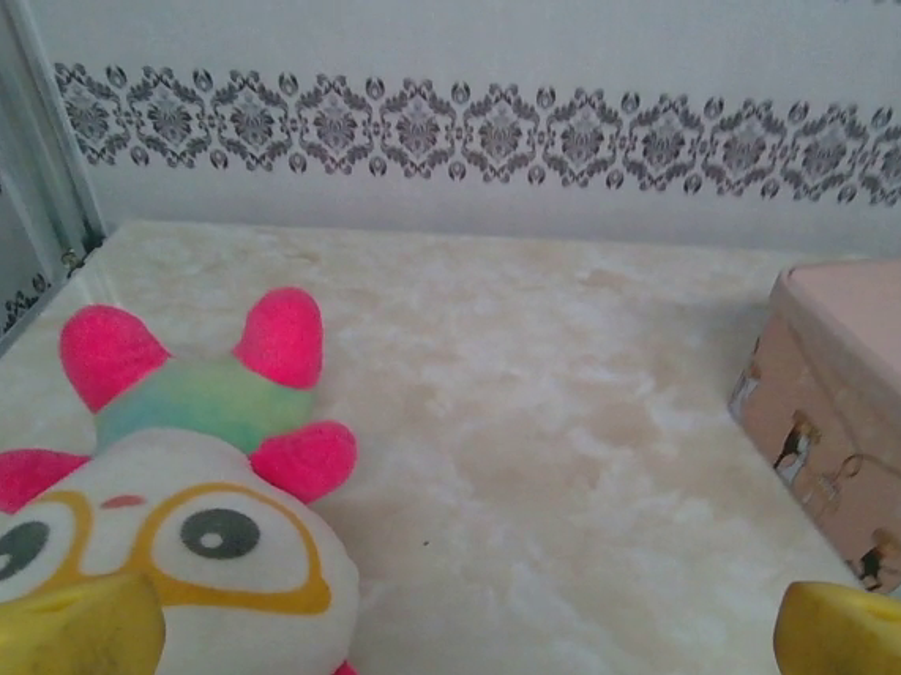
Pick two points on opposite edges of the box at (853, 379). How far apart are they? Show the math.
Actual span ≈ 14.3 cm
Endpoints: (853, 264), (853, 570)
Span in pixels = 570 - 264 = 306 px
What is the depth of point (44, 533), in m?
0.178
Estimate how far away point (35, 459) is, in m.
0.217
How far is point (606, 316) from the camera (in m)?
0.407
